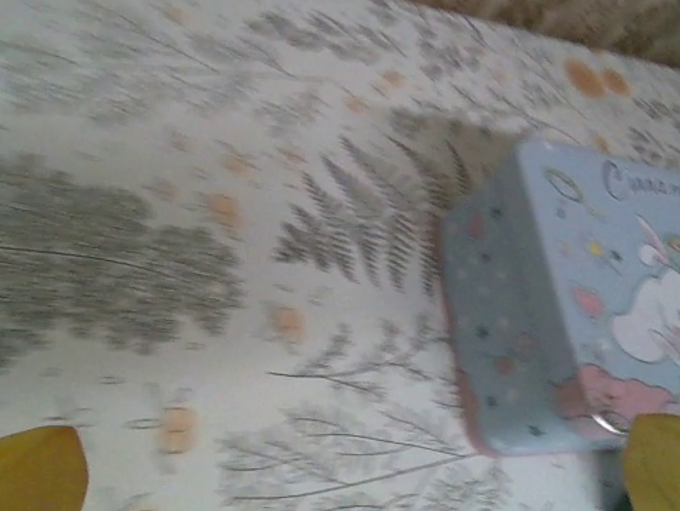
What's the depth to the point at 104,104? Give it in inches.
9.9 inches
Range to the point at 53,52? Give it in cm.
25.3 centimetres
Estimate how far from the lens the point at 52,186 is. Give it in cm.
22.6 centimetres
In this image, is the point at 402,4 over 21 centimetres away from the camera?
yes
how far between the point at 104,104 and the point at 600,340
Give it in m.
0.234 metres
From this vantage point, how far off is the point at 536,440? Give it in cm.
22.2 centimetres
